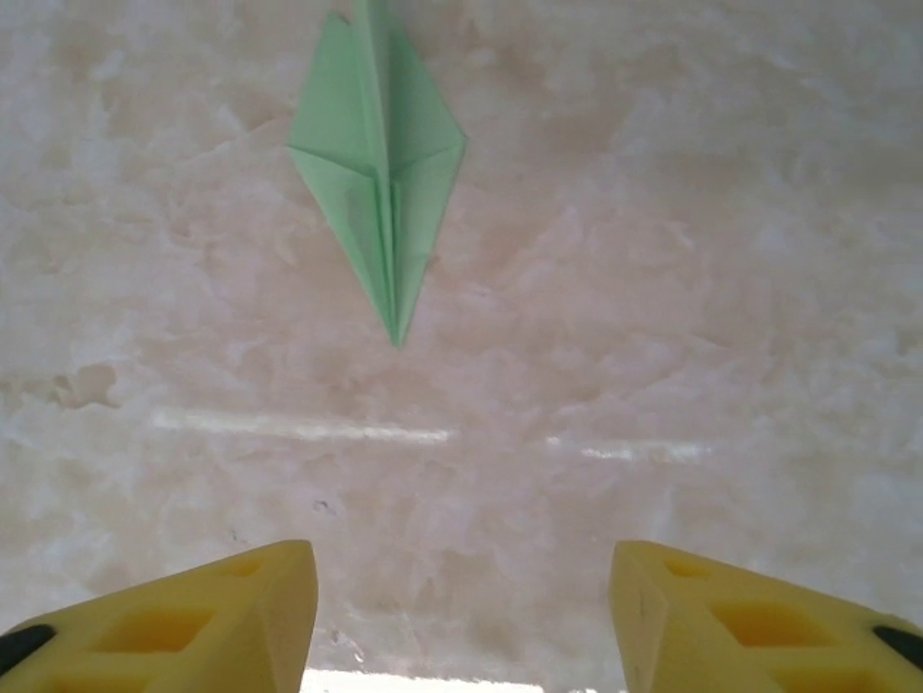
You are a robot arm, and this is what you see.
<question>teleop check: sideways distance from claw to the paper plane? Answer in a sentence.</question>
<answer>That's 1.9 inches left.</answer>
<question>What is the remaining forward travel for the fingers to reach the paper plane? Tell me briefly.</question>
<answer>Still 11.2 inches.</answer>
